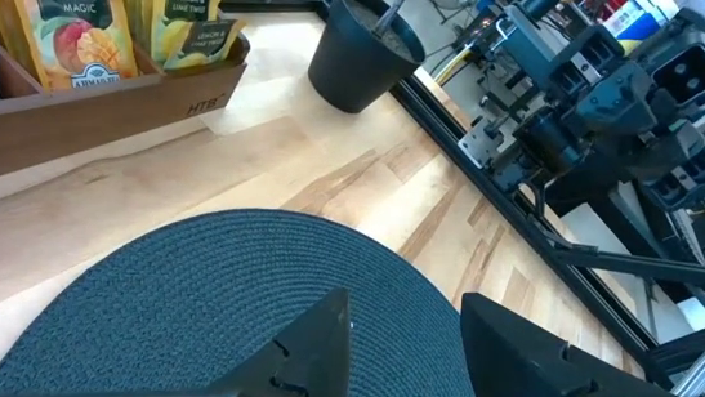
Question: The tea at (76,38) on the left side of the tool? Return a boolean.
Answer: True

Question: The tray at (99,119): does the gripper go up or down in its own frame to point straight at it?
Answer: Up.

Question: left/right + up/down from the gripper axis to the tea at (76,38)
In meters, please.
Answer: Left by 0.182 m, then up by 0.081 m.

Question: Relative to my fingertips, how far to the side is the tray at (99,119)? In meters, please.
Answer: Left by 0.180 m.

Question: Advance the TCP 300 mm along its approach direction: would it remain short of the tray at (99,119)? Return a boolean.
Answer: False

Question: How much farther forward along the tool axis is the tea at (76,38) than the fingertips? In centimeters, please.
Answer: Approx. 16.5 cm.

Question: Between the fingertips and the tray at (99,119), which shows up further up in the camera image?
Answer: The tray at (99,119).

